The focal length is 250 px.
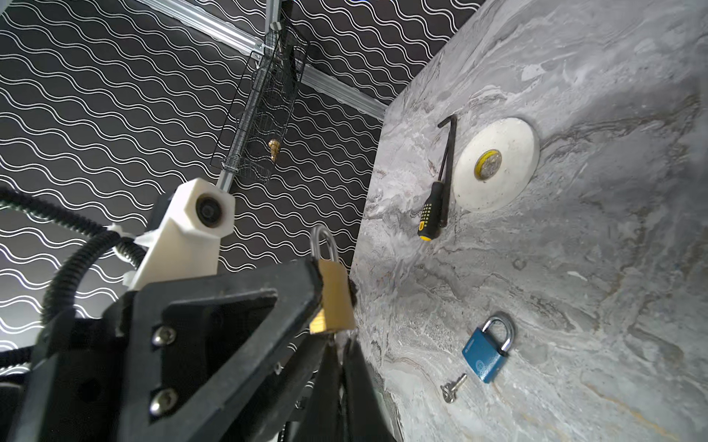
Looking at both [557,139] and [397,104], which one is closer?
[557,139]

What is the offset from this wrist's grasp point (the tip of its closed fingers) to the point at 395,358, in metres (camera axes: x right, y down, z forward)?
(0.089, 0.171, 0.310)

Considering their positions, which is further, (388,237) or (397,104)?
(397,104)

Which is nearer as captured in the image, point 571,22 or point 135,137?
point 571,22

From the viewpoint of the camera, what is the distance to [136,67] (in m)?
0.63

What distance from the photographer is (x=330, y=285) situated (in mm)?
92

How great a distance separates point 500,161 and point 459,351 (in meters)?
0.23

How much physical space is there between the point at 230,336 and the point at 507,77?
0.44 meters

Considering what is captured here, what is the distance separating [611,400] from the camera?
0.18 m

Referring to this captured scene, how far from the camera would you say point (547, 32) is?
0.31 m

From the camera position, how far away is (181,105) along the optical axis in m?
0.66

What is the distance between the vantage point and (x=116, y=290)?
1.815ft

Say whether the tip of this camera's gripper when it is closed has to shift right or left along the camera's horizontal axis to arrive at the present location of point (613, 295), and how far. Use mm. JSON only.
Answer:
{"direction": "right", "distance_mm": 209}

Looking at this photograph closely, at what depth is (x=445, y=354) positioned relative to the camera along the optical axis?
316mm

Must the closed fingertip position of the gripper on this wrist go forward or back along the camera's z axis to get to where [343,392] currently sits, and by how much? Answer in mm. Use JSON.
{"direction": "back", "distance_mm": 22}

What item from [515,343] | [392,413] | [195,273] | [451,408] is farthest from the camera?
[392,413]

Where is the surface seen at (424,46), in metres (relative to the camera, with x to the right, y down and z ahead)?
(0.209, -0.395, 0.620)

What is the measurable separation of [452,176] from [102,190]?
2.458 ft

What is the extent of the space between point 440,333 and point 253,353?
1.040ft

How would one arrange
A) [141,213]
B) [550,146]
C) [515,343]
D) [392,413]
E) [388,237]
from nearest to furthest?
1. [515,343]
2. [550,146]
3. [392,413]
4. [388,237]
5. [141,213]

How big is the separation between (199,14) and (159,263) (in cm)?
82.6

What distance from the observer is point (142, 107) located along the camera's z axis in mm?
622

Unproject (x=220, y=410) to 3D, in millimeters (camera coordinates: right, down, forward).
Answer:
(-38, 58, 78)

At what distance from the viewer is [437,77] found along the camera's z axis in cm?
54.4

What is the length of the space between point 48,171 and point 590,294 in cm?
91.9

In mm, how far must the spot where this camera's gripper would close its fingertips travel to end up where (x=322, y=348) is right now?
8

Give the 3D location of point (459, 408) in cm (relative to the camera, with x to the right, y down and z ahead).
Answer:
(13.3, 20.5, 27.9)
